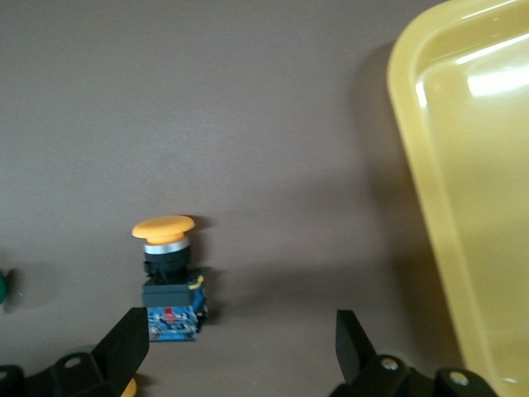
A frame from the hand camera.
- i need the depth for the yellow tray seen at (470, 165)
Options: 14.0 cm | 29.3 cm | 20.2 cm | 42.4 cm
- 20.2 cm
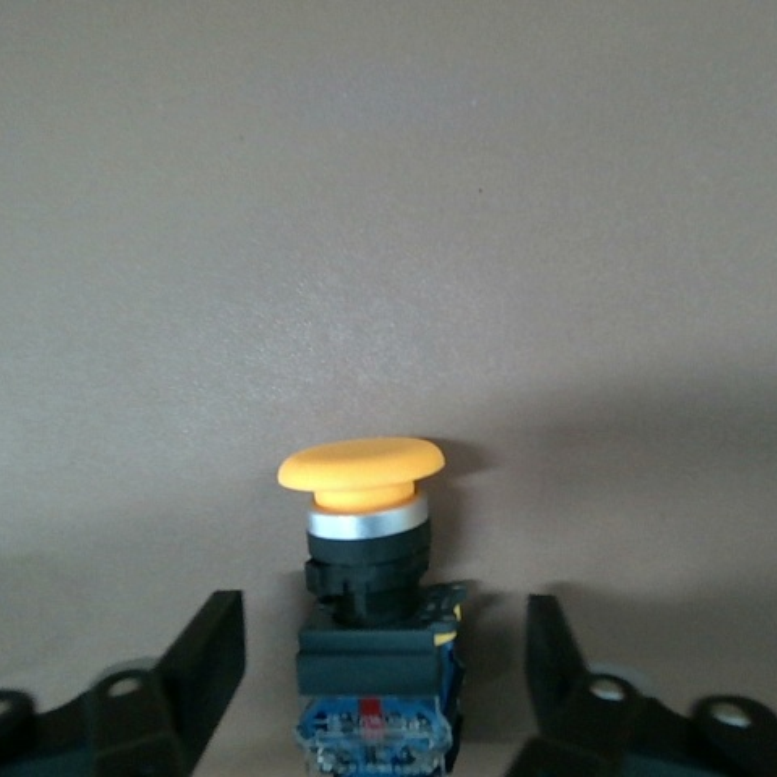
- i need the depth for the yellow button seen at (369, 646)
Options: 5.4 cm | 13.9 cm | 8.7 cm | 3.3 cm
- 13.9 cm
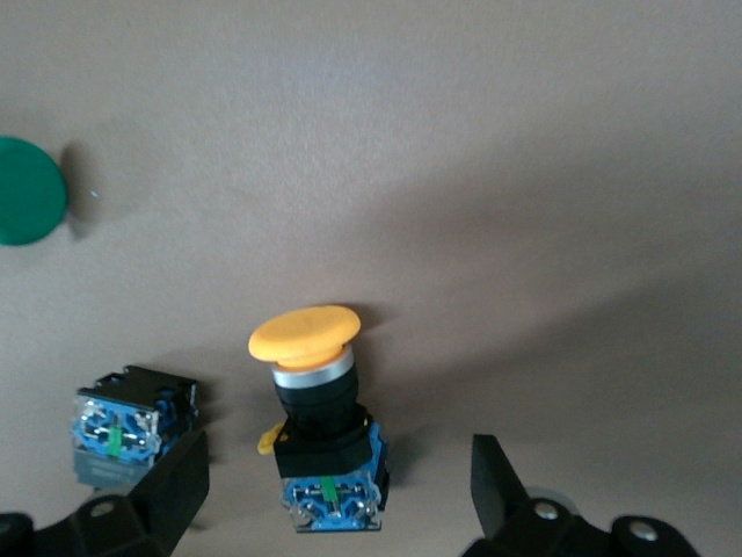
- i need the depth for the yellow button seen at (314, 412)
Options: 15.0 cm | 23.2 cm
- 15.0 cm
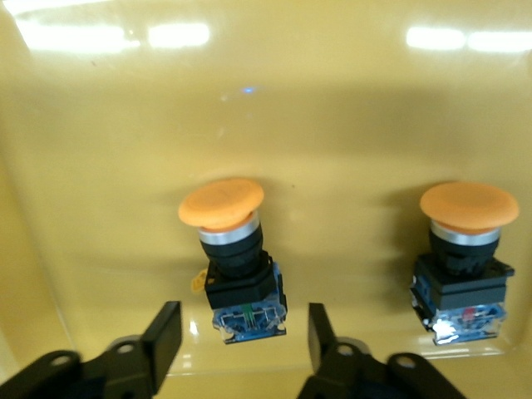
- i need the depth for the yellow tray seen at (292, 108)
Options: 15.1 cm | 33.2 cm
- 15.1 cm
